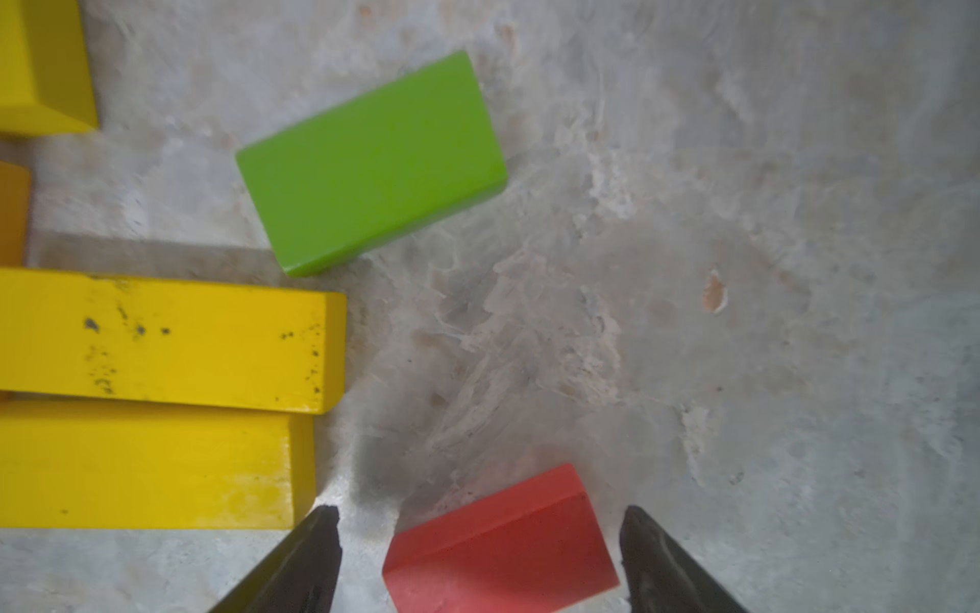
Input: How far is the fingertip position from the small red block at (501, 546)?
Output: 0.01m
